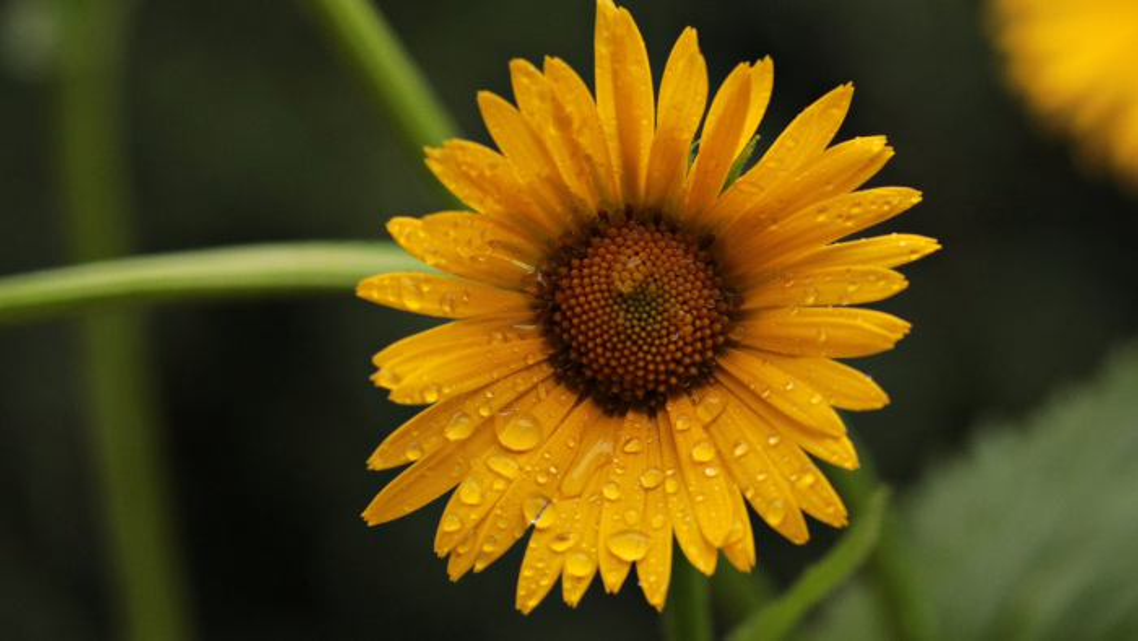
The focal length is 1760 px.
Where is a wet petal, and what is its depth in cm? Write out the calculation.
Pixel: (677, 124)
Edges: (660, 210), (693, 30)
Apparent size = sqrt((693 - 660)^2 + (210 - 30)^2) = 183 px
Actual size ≈ 1.7 cm
Distance from the camera = focal length * actual size / apparent size = 1760 * 1.7 / 183 = 16.3 cm
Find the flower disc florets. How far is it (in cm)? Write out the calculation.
Pixel: (633, 309)
Edges: (597, 218), (668, 394)
Apparent size = sqrt((668 - 597)^2 + (394 - 218)^2) = 190 px
Actual size ≈ 2.0 cm
Distance from the camera = focal length * actual size / apparent size = 1760 * 2.0 / 190 = 18.5 cm
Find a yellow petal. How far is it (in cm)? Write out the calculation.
Pixel: (655, 523)
Edges: (654, 415), (657, 609)
Apparent size = sqrt((657 - 654)^2 + (609 - 415)^2) = 194 px
Actual size ≈ 1.8 cm
Distance from the camera = focal length * actual size / apparent size = 1760 * 1.8 / 194 = 16.3 cm
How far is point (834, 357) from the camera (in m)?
0.165
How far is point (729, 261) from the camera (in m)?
0.182
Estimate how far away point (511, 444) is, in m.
0.172
